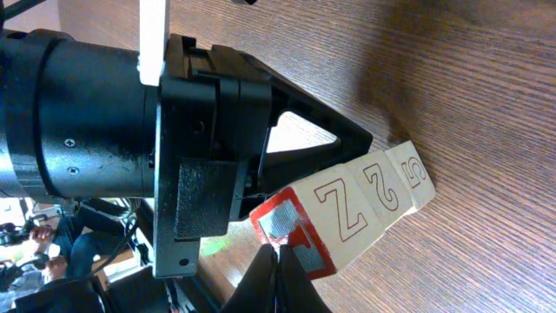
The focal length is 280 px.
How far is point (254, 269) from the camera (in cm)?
7.4
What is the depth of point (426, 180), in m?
0.142
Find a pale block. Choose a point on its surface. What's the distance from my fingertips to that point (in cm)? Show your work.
Where the fingertips would meet: at (274, 259), depth: about 9.5 cm
Pale block: at (379, 182), depth: about 12.0 cm
Forward = object depth - fingertip depth = 12.0 - 9.5 = 2.5 cm
Right of the fingertips: about 4.5 cm
Down from the fingertips: about -2.3 cm
Straight-line distance = sqrt(forward^2 + right^2 + down^2) = sqrt(2.5^2 + 4.5^2 + (-2.3)^2) = 5.6 cm
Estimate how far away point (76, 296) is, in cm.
27.4
